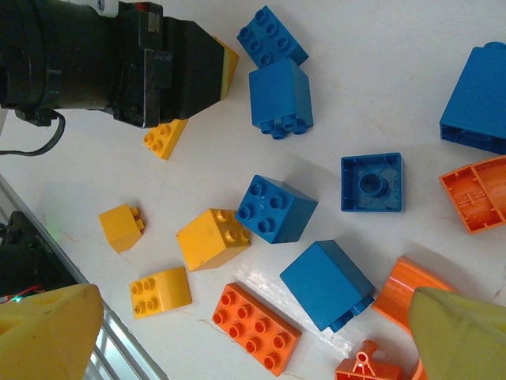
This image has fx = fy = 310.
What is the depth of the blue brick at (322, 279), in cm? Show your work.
Physical size ≈ 4.6 cm
Edges: (301, 255), (353, 315)
Size in the image = √((353 − 301)² + (315 − 255)²) = 79 px
Distance from the camera = focal length × physical size ÷ size in the image = 310 × 4.6 ÷ 79 = 18.1 cm
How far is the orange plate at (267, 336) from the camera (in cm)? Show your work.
Physical size ≈ 6.1 cm
Edges: (219, 301), (290, 356)
Size in the image = √((290 − 219)² + (356 − 301)²) = 90 px
Distance from the camera = focal length × physical size ÷ size in the image = 310 × 6.1 ÷ 90 = 21.0 cm
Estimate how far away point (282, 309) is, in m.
0.215
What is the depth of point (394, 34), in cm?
19.4
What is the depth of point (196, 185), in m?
0.270
